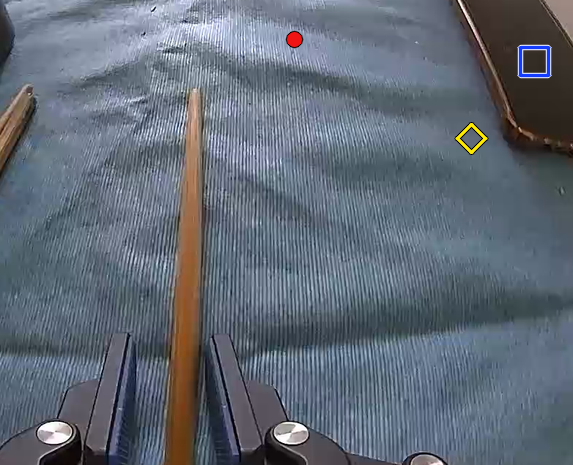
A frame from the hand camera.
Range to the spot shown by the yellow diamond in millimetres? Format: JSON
{"answer_mm": 181}
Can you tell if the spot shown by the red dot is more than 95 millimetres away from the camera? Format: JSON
{"answer": true}
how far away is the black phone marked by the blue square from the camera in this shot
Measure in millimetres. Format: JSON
{"answer_mm": 205}
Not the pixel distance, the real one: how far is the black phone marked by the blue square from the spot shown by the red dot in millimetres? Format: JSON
{"answer_mm": 133}
